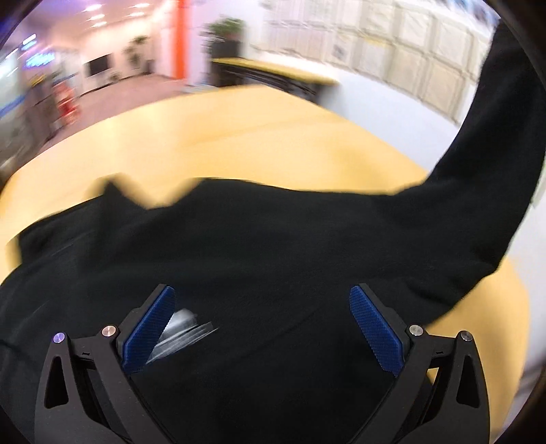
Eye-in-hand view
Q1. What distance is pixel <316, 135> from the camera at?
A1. ~444 millimeters

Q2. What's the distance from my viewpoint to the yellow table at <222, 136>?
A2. ~396 millimeters

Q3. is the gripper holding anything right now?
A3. no, the gripper's jaws look open and empty.

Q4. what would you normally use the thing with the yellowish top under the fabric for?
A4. putting things on or working at

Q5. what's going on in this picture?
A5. a gripper with blue pads is over a black garment spread on a yellowish table, with a blurry indoor room behind it.

